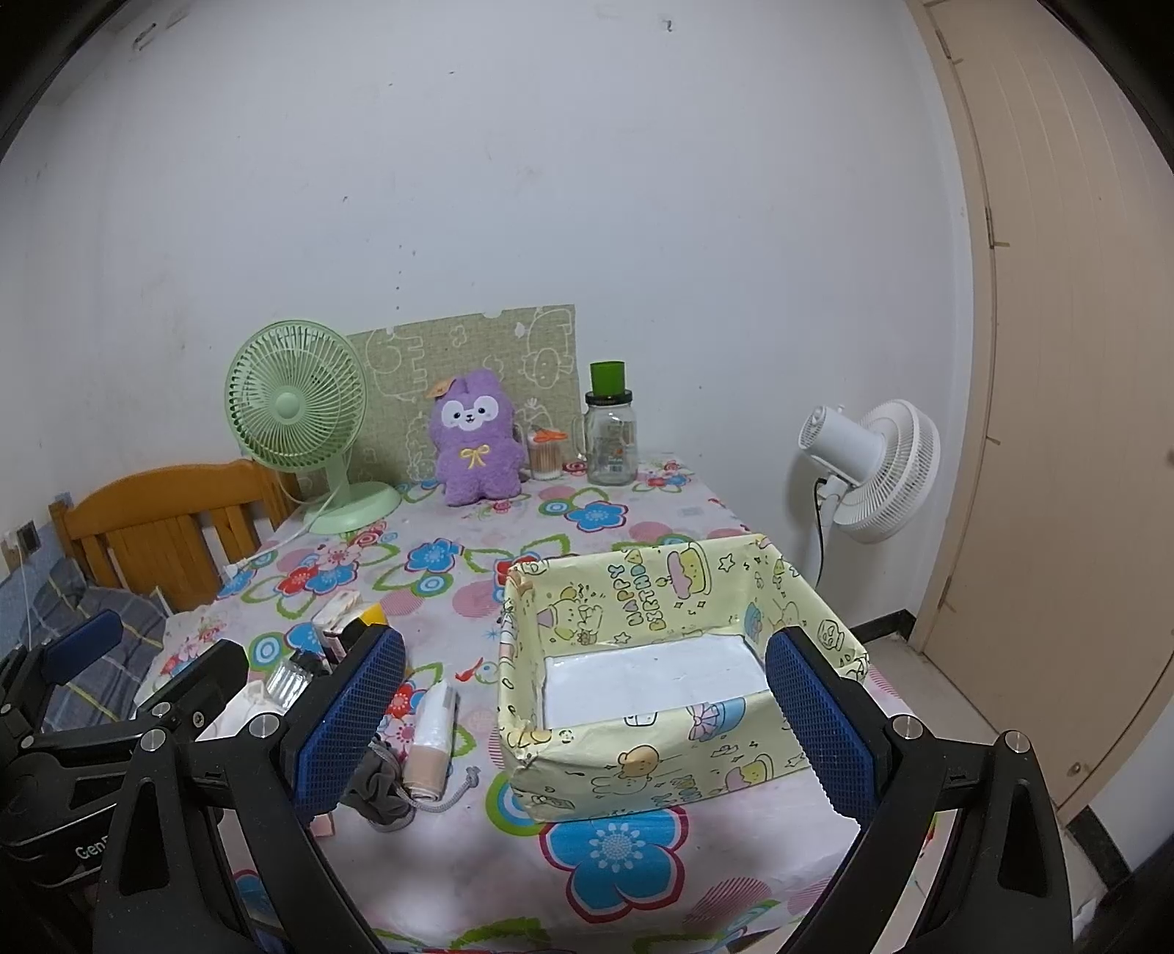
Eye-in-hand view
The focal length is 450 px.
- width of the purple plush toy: 12.4cm
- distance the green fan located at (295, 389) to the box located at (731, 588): 55.6cm
